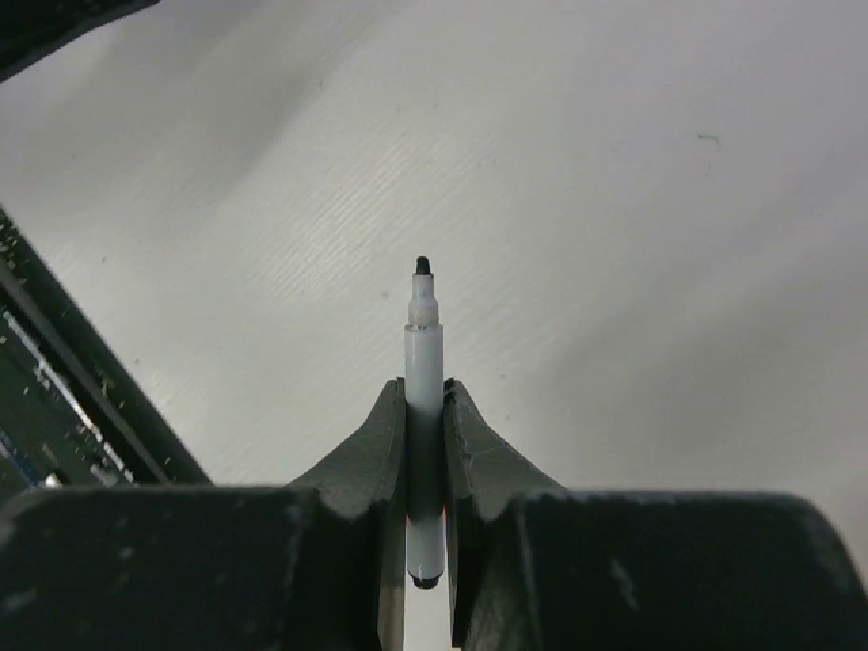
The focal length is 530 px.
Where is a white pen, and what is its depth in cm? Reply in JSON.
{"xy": [423, 332], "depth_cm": 13.0}
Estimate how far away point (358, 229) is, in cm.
26.0
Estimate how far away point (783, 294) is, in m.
0.22
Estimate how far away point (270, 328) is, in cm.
27.9
